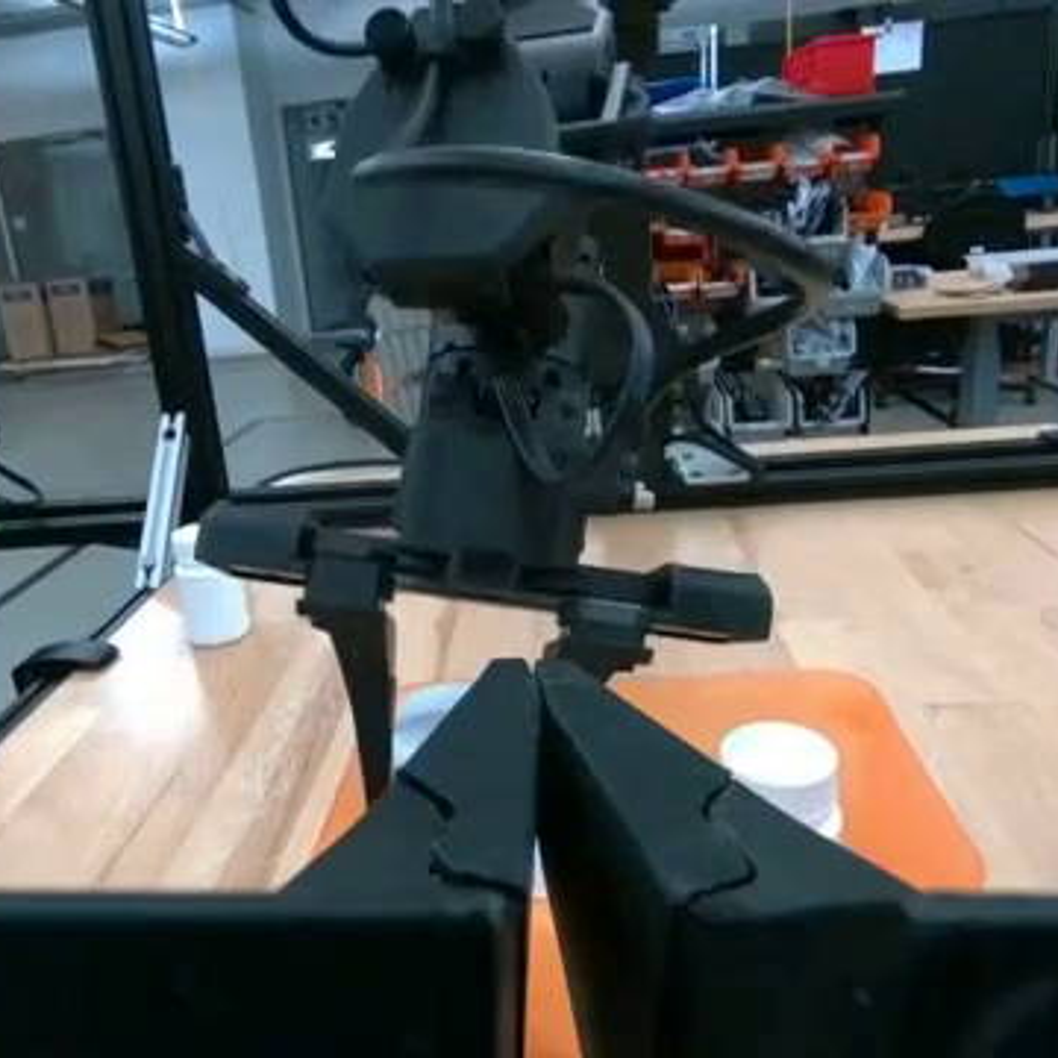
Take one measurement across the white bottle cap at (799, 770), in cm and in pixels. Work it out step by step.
True size ≈ 3.7 cm
Opposite edges: (736, 731), (838, 795)
Size in the image = √((838 − 736)² + (795 − 731)²) = 120 px
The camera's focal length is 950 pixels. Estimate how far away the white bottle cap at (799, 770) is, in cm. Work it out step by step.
Distance from the camera = focal length × true size / size in the image = 950 × 3.7 / 120 = 29.3 cm
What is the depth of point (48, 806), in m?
0.444
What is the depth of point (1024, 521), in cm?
64.4
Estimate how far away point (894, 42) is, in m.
3.498
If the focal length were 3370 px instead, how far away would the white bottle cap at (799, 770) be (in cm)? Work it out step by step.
Distance from the camera = focal length × true size / size in the image = 3370 × 3.7 / 120 = 103.9 cm
